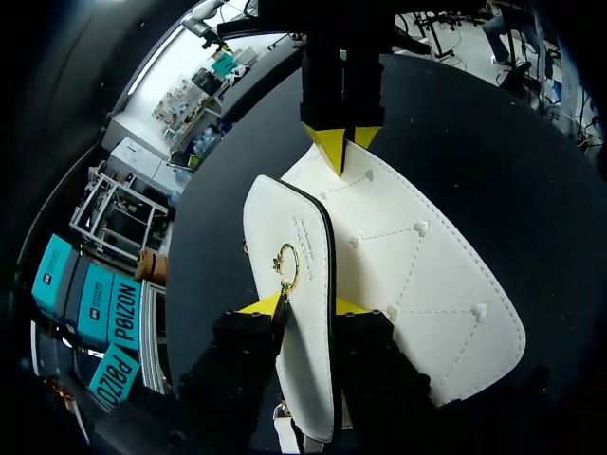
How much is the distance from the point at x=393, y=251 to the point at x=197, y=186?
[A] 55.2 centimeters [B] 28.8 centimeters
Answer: A
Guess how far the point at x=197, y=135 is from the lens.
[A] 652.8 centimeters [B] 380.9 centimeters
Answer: B
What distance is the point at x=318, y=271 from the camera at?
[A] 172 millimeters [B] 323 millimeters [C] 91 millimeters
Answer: C
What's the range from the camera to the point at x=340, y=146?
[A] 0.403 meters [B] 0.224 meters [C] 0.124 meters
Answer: C
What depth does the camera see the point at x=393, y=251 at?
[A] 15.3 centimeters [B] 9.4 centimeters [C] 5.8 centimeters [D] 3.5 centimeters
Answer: B
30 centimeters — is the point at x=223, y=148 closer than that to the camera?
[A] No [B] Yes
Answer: A
